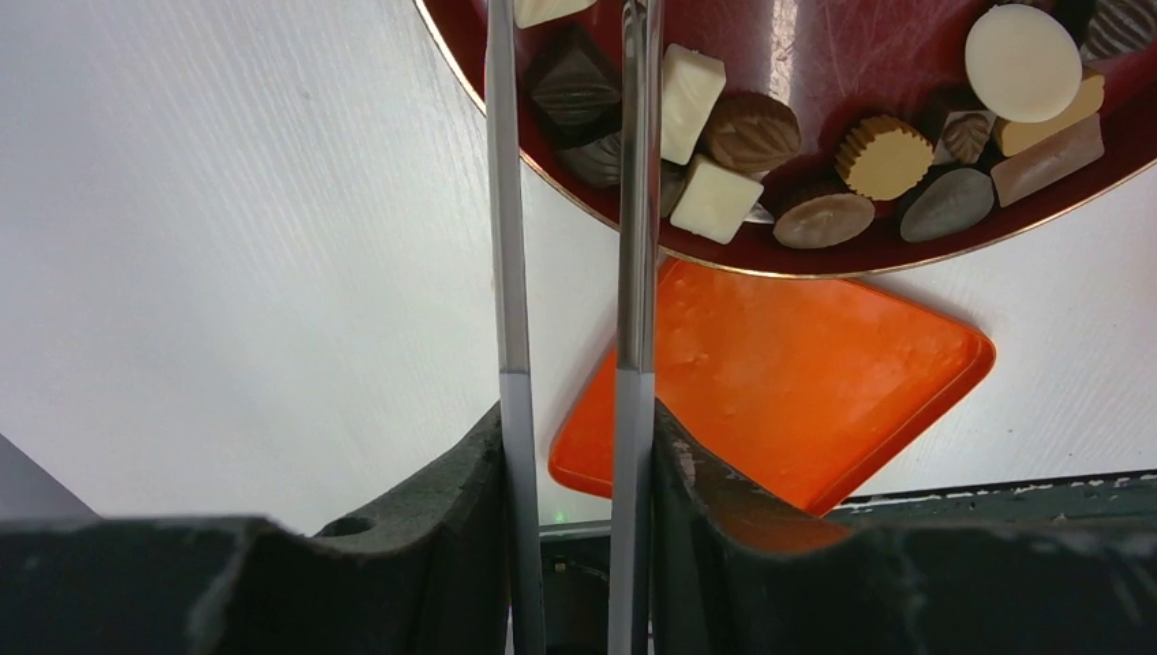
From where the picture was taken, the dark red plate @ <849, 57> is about 20.4 cm away.
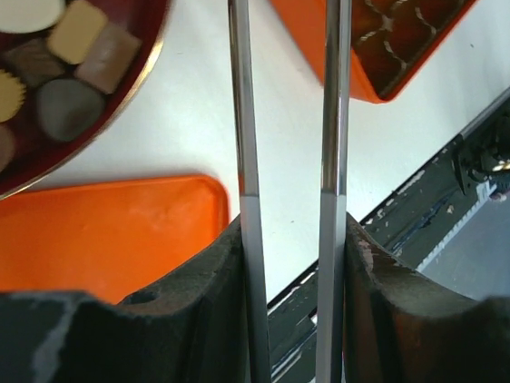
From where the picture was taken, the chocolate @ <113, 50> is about 22.1 cm away.
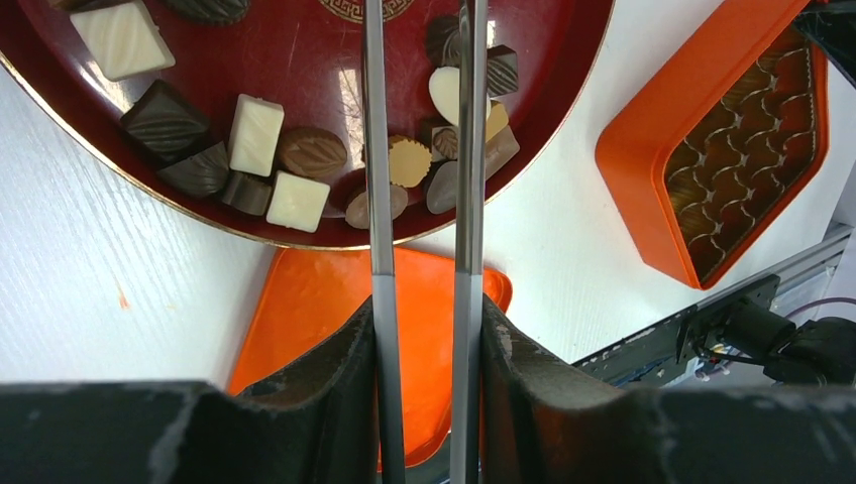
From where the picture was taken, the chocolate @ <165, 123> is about 18.4 cm away.
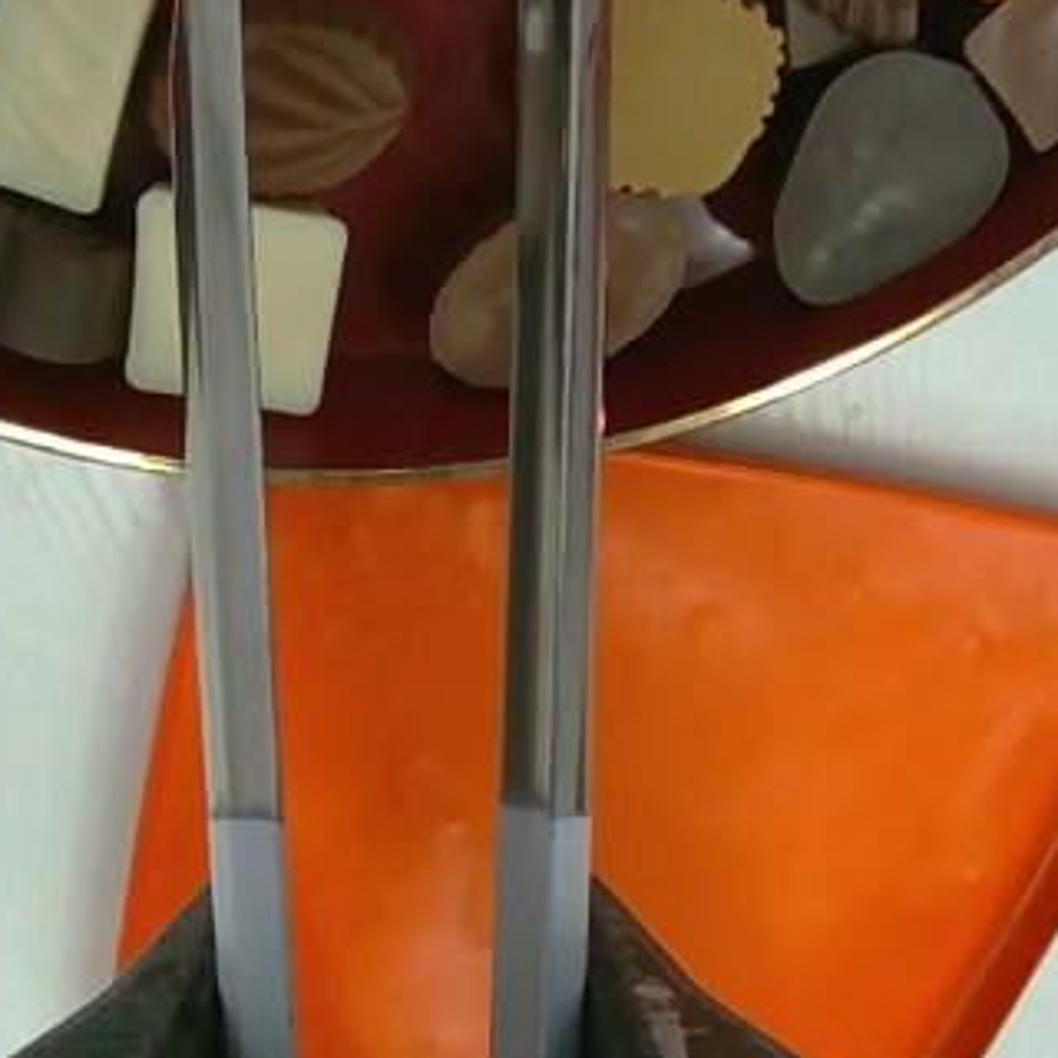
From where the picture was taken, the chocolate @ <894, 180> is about 19.4 cm away.
